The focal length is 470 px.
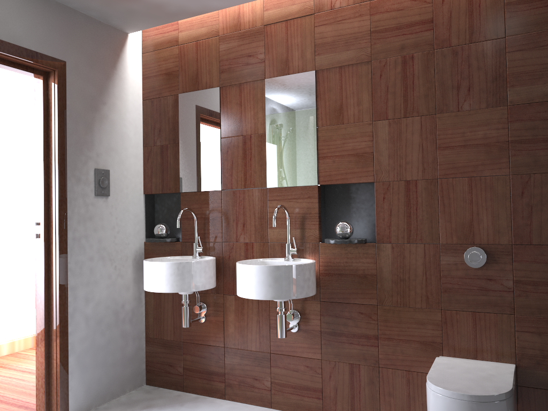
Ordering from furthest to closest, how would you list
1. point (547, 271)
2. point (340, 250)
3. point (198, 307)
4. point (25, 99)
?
point (25, 99) → point (198, 307) → point (340, 250) → point (547, 271)

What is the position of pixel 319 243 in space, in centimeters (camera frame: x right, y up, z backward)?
(25, -21, -261)

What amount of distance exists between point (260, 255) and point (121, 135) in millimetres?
1193

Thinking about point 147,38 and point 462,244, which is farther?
point 147,38

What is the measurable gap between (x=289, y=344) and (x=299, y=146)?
1.12m

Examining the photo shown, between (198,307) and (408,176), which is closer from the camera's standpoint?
(408,176)

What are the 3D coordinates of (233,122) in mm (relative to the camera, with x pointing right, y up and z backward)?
(-244, 500, -2871)

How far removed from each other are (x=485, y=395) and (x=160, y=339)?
205 cm

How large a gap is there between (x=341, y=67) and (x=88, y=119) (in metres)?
1.50

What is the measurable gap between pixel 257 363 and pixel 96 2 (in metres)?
2.25

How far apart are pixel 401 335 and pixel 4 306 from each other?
328cm

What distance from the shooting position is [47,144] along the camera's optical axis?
104 inches

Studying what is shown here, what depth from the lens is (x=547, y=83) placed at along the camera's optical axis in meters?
2.10

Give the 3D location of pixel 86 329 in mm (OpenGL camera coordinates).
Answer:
(-1083, -720, -2747)

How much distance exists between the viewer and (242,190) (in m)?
2.83

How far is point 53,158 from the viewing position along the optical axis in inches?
103

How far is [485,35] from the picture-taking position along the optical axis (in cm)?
223

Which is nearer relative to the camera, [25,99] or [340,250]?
[340,250]

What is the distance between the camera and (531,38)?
84.0 inches

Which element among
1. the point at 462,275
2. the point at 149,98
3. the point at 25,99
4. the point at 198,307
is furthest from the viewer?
the point at 25,99

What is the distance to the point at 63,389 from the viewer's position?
8.51ft

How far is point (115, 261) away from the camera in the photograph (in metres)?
2.95

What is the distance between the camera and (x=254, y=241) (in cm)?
279
